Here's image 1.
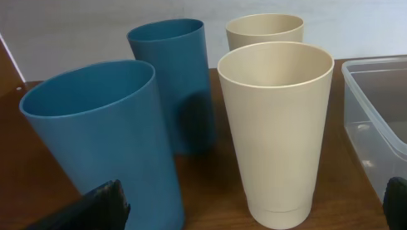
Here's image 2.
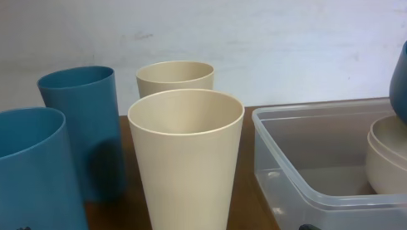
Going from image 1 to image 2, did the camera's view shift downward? no
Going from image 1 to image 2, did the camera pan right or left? right
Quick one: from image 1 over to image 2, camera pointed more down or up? up
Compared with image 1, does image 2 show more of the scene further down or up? up
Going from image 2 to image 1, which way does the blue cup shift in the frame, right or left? right
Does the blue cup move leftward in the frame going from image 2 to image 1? no
